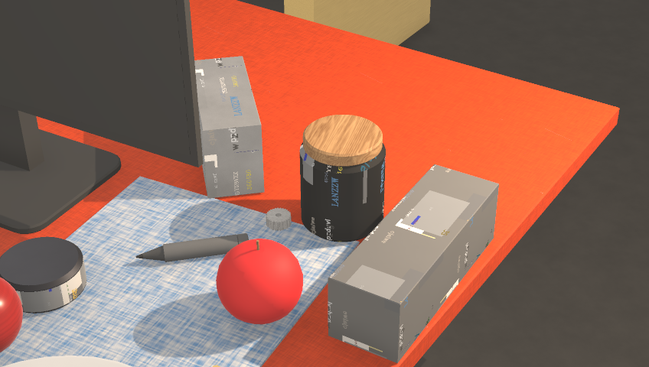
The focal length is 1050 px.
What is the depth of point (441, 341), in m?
1.937
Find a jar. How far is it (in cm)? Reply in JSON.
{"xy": [342, 177], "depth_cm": 105.7}
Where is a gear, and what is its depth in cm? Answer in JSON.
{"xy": [278, 219], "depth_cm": 112.5}
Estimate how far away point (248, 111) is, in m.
1.160
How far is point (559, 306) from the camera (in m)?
2.015
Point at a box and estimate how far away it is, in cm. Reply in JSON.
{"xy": [229, 128], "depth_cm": 113.2}
